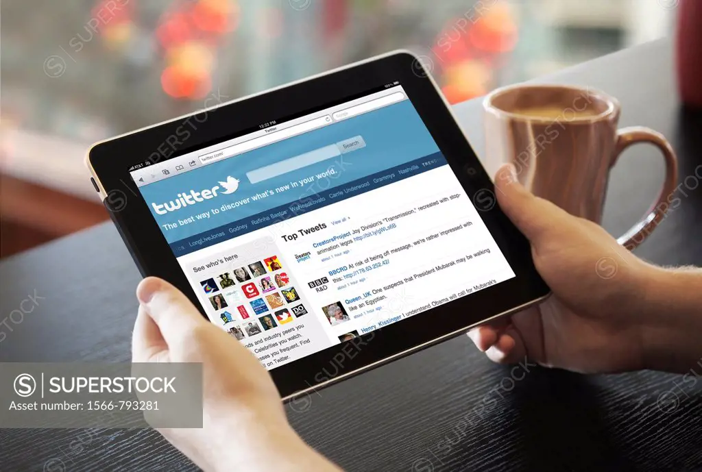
**Question:** Looking at this photo, what's the depth of the ceramic coffee mug at <568, 148>? [centimetres]
**Answer:** 78.6

**Question:** Looking at this photo, what's the depth of the ipad tablet at <321, 219>? [centimetres]
**Answer:** 70.6

**Question:** Looking at this photo, what's the depth of the surface at <96, 329>? [centimetres]
**Answer:** 80.0

**Question:** Looking at this photo, what's the depth of the surface at <569, 362>? [centimetres]
**Answer:** 75.4

**Question:** Looking at this photo, what's the depth of the surface at <345, 333>? [centimetres]
**Answer:** 68.7

